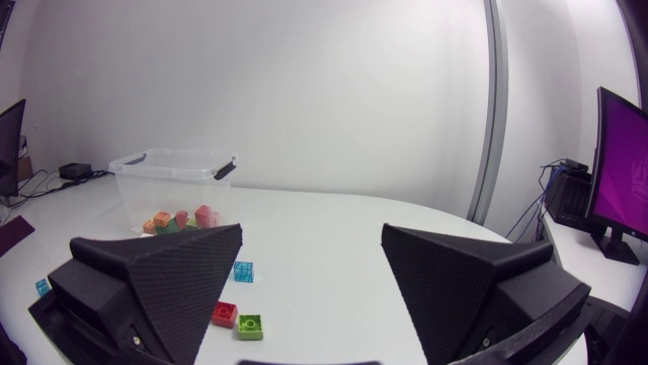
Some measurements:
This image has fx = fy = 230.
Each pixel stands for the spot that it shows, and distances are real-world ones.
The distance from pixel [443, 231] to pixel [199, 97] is 36 in.
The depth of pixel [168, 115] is 29 in.
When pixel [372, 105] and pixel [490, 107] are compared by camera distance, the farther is pixel [372, 105].
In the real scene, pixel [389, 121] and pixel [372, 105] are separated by 3 in, point to point.
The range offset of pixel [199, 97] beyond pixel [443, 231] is 7 in.
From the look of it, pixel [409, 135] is 30 in from the camera.
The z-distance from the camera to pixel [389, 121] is 30 in.
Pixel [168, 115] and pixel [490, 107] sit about 44 in from each other.
